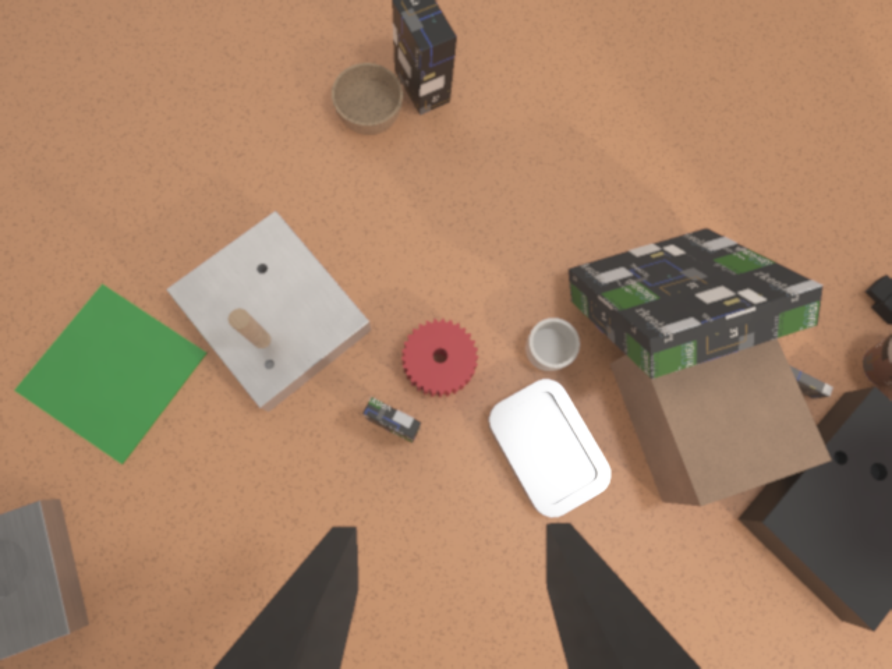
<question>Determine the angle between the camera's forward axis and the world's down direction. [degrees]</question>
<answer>13 degrees</answer>
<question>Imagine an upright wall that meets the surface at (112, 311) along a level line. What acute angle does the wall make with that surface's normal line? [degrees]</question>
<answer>0 degrees</answer>
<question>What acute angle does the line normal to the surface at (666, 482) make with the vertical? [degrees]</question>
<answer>90 degrees</answer>
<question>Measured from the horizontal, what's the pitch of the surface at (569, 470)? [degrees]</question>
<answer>0 degrees</answer>
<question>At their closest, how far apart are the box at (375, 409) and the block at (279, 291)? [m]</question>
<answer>0.05 meters</answer>
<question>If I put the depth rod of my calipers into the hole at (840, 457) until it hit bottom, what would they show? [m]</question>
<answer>0.01 meters</answer>
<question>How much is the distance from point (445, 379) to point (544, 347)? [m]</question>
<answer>0.08 meters</answer>
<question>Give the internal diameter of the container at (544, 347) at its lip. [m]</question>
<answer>0.03 meters</answer>
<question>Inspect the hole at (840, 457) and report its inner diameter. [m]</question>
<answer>0.01 meters</answer>
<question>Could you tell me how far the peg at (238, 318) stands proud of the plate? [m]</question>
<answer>0.06 meters</answer>
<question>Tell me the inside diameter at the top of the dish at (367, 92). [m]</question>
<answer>0.05 meters</answer>
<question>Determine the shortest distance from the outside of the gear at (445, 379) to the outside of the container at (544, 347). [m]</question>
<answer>0.04 meters</answer>
